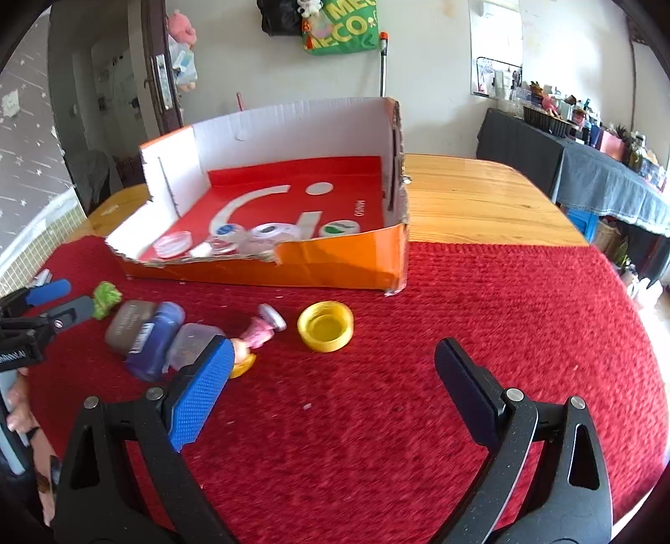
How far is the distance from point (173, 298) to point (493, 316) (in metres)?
0.25

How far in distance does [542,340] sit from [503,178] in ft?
1.03

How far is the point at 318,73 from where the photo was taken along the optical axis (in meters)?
1.01

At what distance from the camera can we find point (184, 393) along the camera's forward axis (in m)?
0.07

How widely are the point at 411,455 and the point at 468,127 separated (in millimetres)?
1417

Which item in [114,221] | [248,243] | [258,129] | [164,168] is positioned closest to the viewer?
[248,243]

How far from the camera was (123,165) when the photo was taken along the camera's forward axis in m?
3.23

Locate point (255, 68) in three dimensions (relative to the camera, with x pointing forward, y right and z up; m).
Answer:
(1.002, -0.400, 1.030)

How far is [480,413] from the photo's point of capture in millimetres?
62

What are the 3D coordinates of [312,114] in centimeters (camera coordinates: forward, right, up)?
(28.4, -2.6, 19.1)

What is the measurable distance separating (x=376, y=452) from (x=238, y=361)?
8.8cm

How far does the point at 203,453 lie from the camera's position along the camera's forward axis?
0.322 ft

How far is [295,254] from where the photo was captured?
144 millimetres

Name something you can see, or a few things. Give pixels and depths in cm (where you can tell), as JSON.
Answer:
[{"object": "green fuzzy toy", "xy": [106, 298]}, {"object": "yellow cap", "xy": [325, 325], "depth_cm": 15.5}, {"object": "purple bottle", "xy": [156, 341], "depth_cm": 13.1}, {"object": "orange cardboard box", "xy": [335, 263], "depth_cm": 15.2}, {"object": "grey case", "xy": [128, 324], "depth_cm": 14.6}, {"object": "pink figurine", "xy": [261, 331], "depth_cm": 14.6}]

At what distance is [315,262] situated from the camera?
151 mm

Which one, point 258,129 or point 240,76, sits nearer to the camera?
point 258,129

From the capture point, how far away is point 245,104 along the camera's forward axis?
3.783 feet

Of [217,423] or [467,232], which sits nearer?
[217,423]
